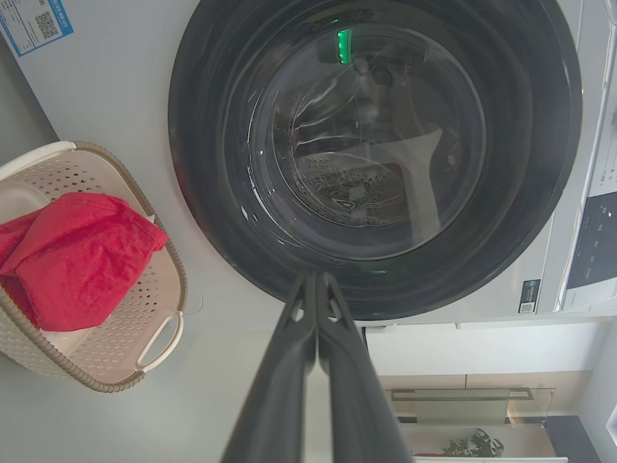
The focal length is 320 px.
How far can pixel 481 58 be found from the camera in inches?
13.47

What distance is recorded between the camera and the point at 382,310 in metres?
0.475

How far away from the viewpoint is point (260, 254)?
0.469m

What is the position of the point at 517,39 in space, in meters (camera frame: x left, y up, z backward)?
(-0.208, 0.191, -0.309)

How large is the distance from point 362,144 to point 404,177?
0.249 ft

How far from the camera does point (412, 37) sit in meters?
0.362

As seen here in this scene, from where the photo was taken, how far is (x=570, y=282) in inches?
18.82

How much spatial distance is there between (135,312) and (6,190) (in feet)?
0.679

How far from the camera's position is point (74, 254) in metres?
0.301

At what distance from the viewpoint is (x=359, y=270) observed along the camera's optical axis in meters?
0.478

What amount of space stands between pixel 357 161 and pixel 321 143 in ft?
0.192

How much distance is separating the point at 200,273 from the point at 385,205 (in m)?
0.325

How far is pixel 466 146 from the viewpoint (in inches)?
15.83

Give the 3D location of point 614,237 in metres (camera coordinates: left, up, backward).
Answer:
(-0.450, -0.008, -0.441)

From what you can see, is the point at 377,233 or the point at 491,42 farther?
the point at 377,233

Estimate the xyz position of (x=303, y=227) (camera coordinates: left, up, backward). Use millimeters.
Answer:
(7, 6, -493)

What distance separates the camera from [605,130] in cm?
37.6

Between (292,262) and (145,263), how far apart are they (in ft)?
0.661

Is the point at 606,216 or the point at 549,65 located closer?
the point at 549,65

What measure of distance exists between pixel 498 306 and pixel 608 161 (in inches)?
10.01
